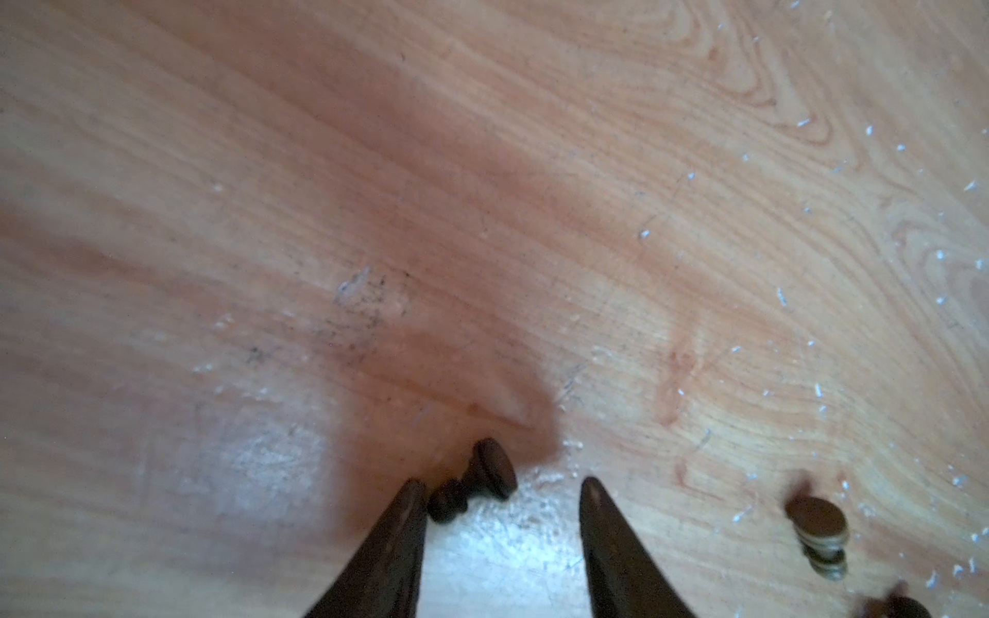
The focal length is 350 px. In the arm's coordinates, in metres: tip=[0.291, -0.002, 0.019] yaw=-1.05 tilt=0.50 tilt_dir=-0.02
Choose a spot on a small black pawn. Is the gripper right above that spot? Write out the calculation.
Small black pawn: pixel (492, 468)
Spot straight below the gripper: (500, 494)
Gap right in the image ≈ -0.003 m
Gap up in the image ≈ 0.007 m
Image right, in the arm's axes = (cos(yaw), sin(yaw)) = (cos(-1.05), sin(-1.05)) = (0.498, -0.867)
Image up, in the arm's axes = (-sin(yaw), cos(yaw)) = (0.867, 0.498)
Move = gap right · image right + gap up · image up = -0.003 · (0.498, -0.867) + 0.007 · (0.867, 0.498) = (0.005, 0.006) m
Goal = tip + move = (0.291, -0.002) + (0.005, 0.006) = (0.296, 0.004) m
Length of the move = √(0.005² + 0.006²) = 0.008 m
Lined up (within 0.02 m)? 0.008 < 0.02, so yes
